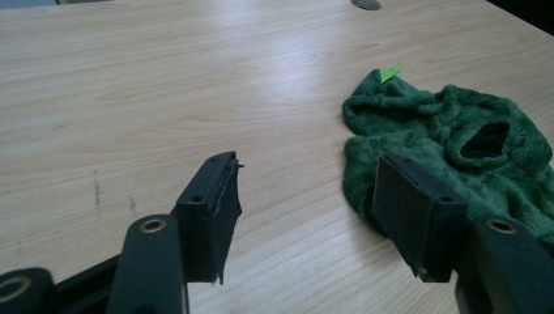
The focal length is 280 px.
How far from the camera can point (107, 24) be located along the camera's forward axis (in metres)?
0.324

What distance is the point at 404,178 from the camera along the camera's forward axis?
0.081 m

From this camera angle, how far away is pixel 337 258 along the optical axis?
7.38 inches

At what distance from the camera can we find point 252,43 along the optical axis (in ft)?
1.093

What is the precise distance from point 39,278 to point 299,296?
14.5cm

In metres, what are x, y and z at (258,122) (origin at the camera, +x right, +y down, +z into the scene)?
(-0.017, -0.031, 0.256)

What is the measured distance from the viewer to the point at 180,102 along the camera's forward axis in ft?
0.851

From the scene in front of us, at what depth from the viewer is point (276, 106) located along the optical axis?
27.1cm

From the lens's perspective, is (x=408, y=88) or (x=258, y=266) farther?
(x=408, y=88)

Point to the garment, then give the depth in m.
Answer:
[459, 145], 0.227 m

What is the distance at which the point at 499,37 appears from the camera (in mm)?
422

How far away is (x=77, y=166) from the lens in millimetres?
207

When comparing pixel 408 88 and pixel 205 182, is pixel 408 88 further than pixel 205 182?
Yes

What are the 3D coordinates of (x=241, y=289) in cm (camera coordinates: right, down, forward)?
(-2.2, 7.9, 16.9)

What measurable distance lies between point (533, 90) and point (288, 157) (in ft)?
1.084

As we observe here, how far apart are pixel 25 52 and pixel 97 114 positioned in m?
0.122

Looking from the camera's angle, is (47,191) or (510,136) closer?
(47,191)

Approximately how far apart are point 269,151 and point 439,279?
0.175 meters
